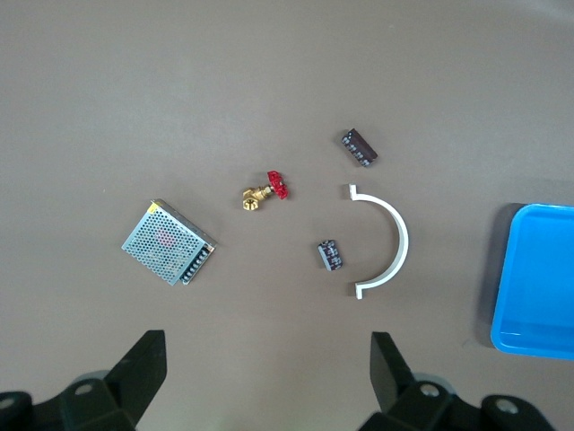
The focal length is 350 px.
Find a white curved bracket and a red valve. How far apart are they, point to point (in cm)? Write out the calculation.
White curved bracket: at (391, 271), depth ≈ 59.5 cm
Red valve: at (275, 181), depth ≈ 55.6 cm
Gap across the image ≈ 24.7 cm
Depth gap = 59.5 − 55.6 = 3.9 cm
Distance = √(gap across the image² + depth gap²) = √(24.7² + 3.9²) = 25.0 cm
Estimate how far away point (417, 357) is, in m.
0.638
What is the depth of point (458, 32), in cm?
56.0
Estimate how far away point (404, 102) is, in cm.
57.7
